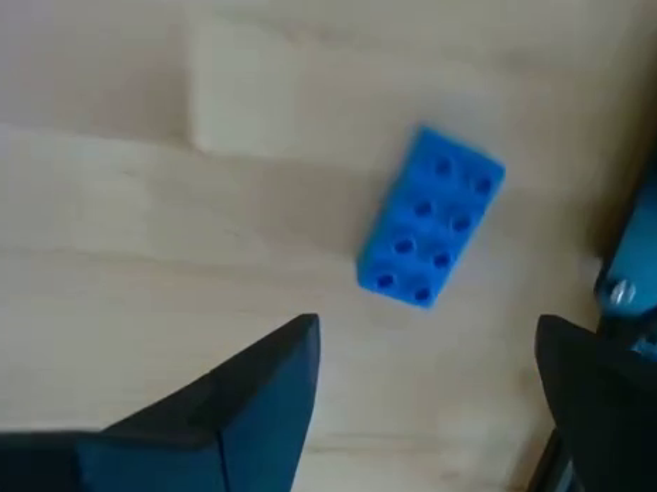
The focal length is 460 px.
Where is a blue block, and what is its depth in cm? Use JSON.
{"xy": [430, 217], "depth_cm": 18.4}
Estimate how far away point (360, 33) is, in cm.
16.8
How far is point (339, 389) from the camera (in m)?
0.239
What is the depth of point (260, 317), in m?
0.213
